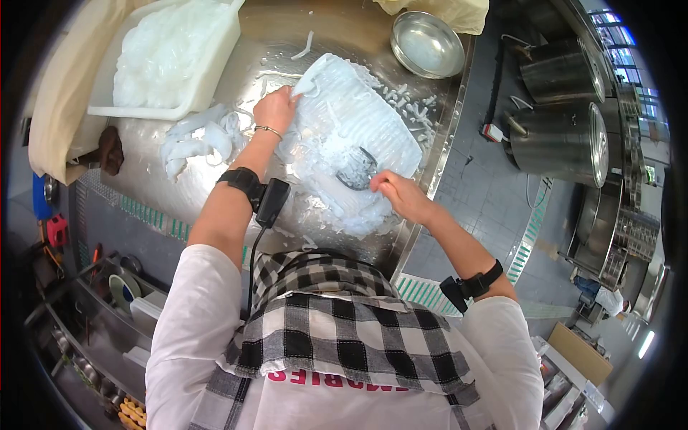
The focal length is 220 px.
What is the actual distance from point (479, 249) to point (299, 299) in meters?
0.285

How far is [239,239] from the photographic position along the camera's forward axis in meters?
0.263

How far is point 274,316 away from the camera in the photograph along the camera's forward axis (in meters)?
0.188

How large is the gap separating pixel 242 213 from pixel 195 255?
93mm

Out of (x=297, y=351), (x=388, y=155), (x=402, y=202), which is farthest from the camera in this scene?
(x=388, y=155)

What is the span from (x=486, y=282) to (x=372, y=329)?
0.223m

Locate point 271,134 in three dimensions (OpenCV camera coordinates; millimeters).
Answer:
(-119, -134, 333)

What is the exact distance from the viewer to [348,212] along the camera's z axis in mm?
450

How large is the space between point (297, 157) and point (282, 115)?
9.1 cm

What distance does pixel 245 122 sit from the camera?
15.14 inches

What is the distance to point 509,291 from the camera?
259mm

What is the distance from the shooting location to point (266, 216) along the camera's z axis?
0.959ft

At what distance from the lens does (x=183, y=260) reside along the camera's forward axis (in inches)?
7.43

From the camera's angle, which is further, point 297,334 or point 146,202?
point 146,202

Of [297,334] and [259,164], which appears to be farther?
[259,164]

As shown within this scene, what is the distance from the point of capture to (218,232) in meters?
0.233

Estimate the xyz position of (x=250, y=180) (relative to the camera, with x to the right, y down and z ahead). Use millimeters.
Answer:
(-129, -50, 284)

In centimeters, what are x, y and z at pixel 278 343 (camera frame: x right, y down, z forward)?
(-5.4, 10.5, 15.4)

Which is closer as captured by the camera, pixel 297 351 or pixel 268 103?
pixel 297 351

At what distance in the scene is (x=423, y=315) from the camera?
0.706ft

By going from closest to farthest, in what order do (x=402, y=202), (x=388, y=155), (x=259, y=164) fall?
(x=259, y=164) < (x=402, y=202) < (x=388, y=155)

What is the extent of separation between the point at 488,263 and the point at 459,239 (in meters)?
0.067

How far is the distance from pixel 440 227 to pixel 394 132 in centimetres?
21.8
